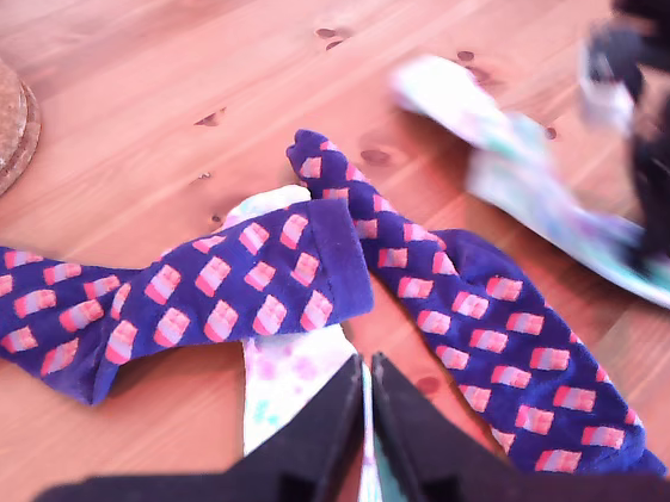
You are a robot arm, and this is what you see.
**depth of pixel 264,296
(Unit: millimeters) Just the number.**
303

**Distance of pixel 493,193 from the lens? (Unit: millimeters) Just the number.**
388

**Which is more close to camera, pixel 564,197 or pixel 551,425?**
pixel 551,425

